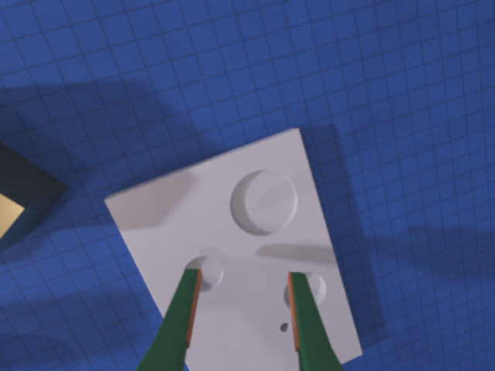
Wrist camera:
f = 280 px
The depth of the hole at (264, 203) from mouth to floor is 0.3cm.
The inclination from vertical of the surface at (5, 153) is 0 degrees.
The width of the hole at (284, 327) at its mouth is 0.6cm.
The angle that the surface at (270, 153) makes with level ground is 0 degrees.
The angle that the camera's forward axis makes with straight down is 16 degrees.
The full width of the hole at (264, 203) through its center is 3.6cm.
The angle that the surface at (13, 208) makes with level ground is 1 degree.
